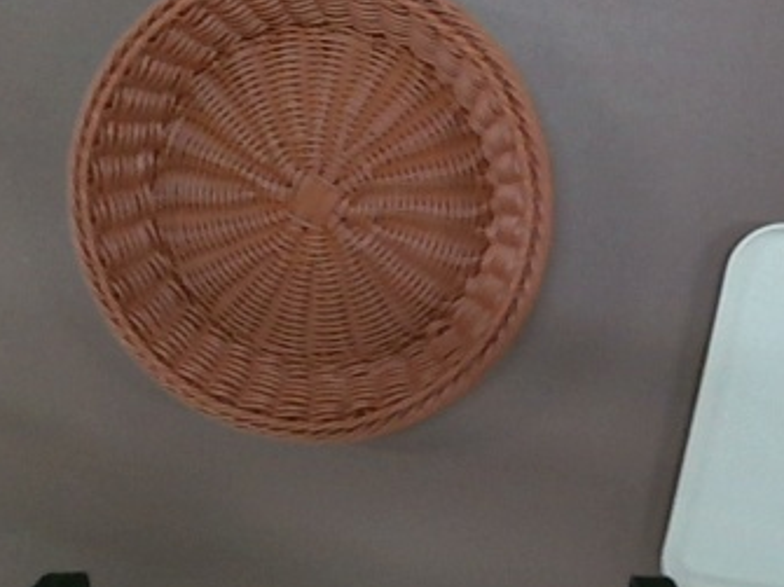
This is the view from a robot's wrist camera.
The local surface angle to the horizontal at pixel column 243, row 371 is 50 degrees.
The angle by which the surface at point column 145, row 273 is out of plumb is 39 degrees.
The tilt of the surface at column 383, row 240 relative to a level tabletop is 2 degrees.
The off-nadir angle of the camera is 13 degrees.
